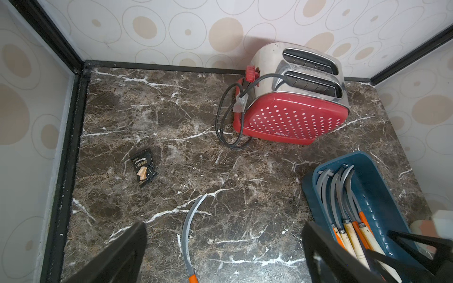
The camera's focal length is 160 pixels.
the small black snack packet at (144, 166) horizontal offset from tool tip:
19.7 centimeters left
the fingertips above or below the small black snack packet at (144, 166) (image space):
below
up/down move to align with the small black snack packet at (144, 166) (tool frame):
14.0 centimeters down
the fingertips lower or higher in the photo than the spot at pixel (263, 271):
higher
